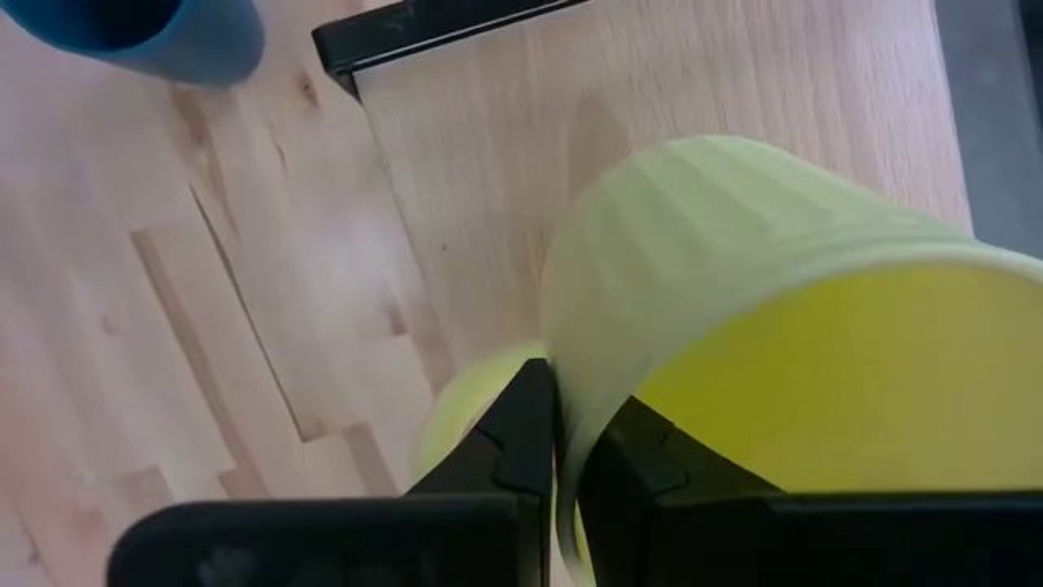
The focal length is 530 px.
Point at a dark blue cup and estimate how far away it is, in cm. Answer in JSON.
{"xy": [189, 41], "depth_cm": 22.1}
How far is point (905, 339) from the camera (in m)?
0.12
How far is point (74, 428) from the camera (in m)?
0.32
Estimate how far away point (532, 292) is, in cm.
18.2
